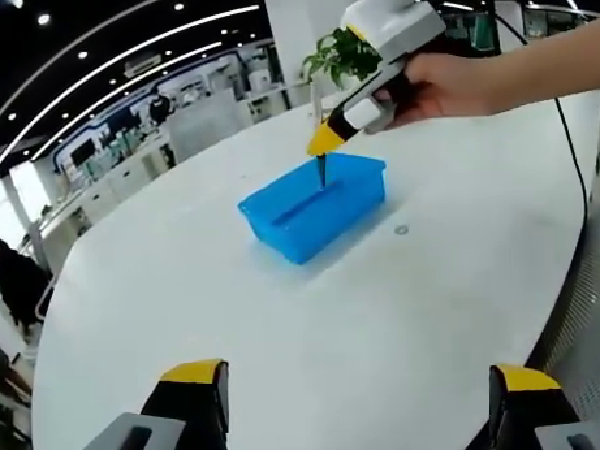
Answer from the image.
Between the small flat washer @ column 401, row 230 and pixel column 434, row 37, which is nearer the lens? pixel column 434, row 37
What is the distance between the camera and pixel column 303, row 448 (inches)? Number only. 5.8
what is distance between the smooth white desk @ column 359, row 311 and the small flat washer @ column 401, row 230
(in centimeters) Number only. 11.6
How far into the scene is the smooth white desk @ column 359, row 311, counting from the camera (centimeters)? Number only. 23.0
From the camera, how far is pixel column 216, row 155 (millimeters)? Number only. 884
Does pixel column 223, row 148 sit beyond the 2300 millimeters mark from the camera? Nope.
